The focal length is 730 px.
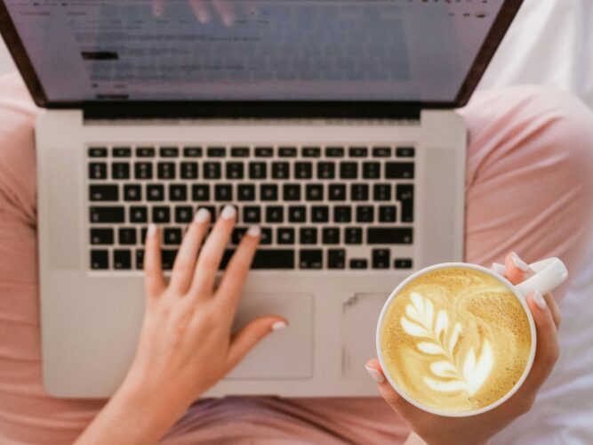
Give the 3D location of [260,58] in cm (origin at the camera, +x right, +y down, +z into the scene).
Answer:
(-4, -16, 74)

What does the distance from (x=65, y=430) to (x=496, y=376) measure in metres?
0.54

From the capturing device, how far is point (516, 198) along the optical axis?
0.83m

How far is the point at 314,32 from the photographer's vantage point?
0.71 metres

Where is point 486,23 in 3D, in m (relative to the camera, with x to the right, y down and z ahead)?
(0.18, -0.19, 0.70)

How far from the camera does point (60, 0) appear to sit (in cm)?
66

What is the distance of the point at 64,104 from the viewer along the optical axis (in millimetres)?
778

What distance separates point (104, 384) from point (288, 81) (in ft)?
1.30

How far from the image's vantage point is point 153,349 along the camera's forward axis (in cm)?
78

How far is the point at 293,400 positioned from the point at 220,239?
275 mm

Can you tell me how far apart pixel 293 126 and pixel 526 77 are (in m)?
0.38

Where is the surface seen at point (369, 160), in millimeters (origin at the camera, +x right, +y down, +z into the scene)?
(78, -67, 795)

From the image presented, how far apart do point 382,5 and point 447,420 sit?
1.24ft

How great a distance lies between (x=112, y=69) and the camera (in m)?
0.74

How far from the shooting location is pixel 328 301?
0.82 metres

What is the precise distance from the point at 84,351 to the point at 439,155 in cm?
45

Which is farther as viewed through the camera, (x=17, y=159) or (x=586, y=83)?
(x=586, y=83)

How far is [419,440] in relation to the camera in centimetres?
74

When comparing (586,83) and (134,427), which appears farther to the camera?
(586,83)

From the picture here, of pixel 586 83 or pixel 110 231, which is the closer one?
pixel 110 231

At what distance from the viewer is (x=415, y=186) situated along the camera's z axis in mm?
800
